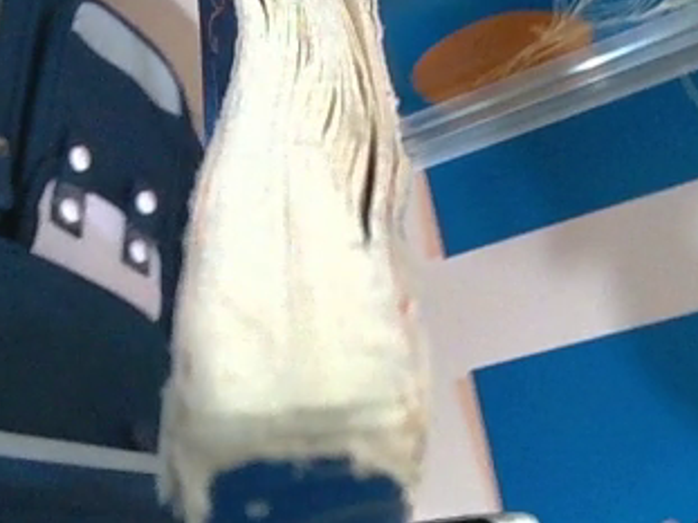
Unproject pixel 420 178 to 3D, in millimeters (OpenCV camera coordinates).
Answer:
(71, -83, 890)

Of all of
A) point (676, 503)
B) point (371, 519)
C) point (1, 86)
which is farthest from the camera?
point (676, 503)

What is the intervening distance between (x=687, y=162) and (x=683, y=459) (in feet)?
0.83

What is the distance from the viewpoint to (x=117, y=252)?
0.50 metres

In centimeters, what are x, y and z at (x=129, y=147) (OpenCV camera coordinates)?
(-13.5, -7.0, 53.1)

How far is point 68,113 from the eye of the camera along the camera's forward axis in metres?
0.48

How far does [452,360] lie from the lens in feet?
2.71

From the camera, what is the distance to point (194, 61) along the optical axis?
0.72 meters

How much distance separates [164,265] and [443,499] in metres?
0.39

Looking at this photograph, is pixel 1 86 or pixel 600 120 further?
pixel 600 120

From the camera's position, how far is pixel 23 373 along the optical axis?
380 mm

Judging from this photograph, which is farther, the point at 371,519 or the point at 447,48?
the point at 447,48

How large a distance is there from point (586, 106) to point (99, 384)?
567 mm

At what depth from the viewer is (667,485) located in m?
0.73

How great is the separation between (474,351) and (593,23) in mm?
308

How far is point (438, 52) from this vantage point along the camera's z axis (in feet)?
2.53

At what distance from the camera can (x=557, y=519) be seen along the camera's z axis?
0.76m

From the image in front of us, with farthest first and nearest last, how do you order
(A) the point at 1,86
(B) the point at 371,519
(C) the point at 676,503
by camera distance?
(C) the point at 676,503, (A) the point at 1,86, (B) the point at 371,519

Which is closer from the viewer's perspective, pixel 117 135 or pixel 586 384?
pixel 117 135

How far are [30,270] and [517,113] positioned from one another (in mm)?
551

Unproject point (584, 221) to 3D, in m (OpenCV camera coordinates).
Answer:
(0.211, -0.037, 0.811)

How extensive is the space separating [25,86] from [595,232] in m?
0.53

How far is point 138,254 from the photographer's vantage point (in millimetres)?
517
